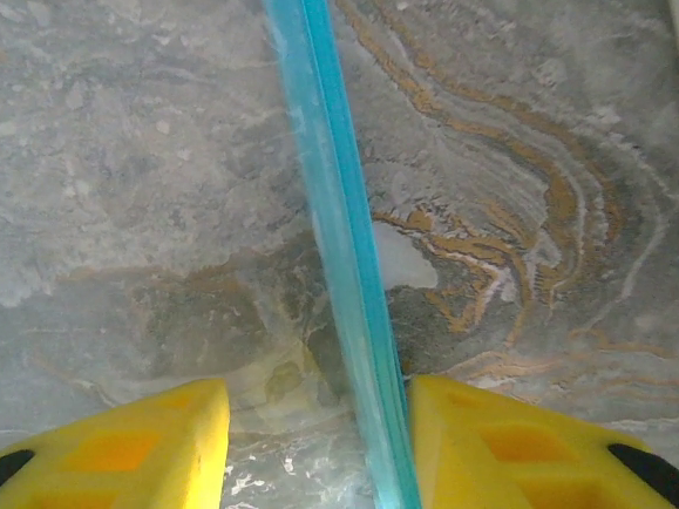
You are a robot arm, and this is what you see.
From the jaws, how far left or right is the spot located at 333,205 in cm?
0.4 to the right

How far in front of the end effector tip, along its axis, is the spot located at 333,205 in cm? Leave out the unit.
2.1

Looking at the wrist feed, should the fingers be moved up or down to point at the spot located at 333,205?
up

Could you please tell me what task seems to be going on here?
Possibly gripping or handling a thin strip

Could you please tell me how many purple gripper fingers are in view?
The gripper fingers in view are actually yellow rather than purple, and there are two of them.

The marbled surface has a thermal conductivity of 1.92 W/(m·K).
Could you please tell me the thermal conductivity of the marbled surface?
The marbled surface has a thermal conductivity of 1.92 W/(m·K).

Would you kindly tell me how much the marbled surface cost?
Sorry, the photo can't tell me that.

